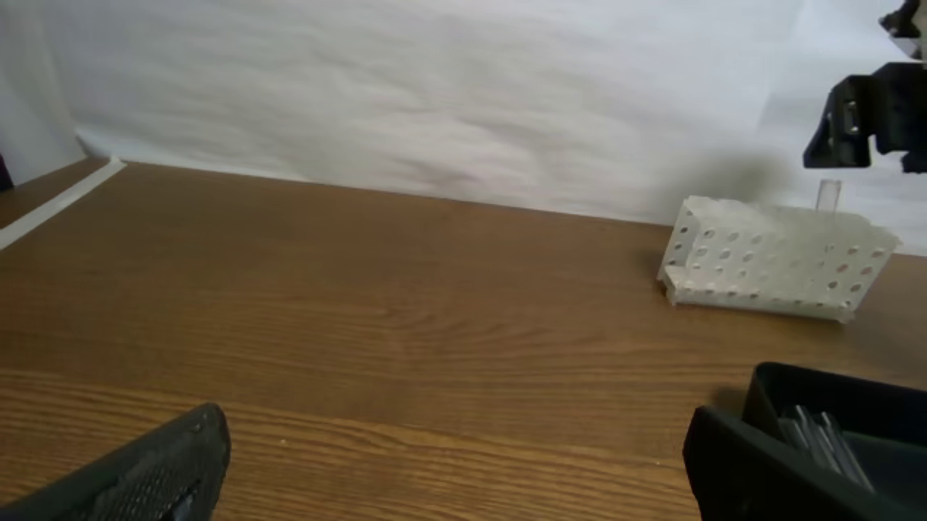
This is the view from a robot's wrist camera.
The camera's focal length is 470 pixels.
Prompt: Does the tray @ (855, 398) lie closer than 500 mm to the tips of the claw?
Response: yes

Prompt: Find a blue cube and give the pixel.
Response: blue cube not visible

